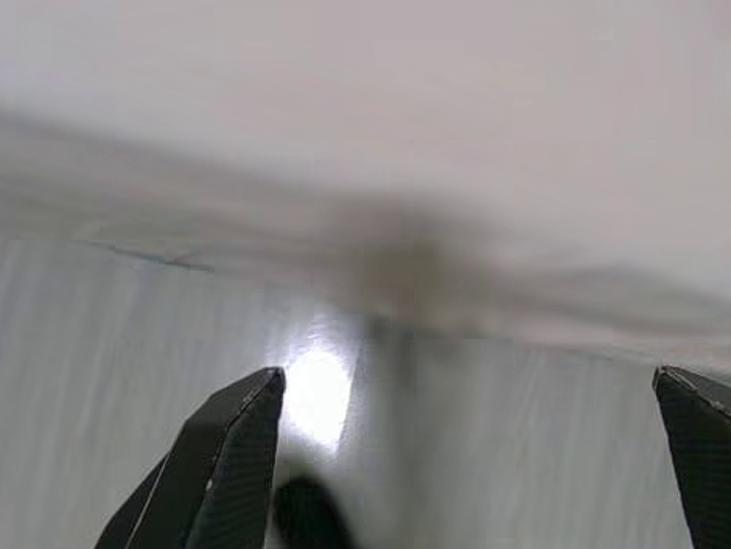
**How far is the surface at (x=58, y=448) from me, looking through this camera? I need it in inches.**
about 26.6 in

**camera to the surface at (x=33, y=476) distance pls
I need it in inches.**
about 26.4 in

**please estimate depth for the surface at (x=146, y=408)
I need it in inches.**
about 27.0 in

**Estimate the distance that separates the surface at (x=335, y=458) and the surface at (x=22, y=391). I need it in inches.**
about 13.1 in

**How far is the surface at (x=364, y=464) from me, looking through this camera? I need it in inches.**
about 27.3 in

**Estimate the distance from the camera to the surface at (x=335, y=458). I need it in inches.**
about 27.3 in

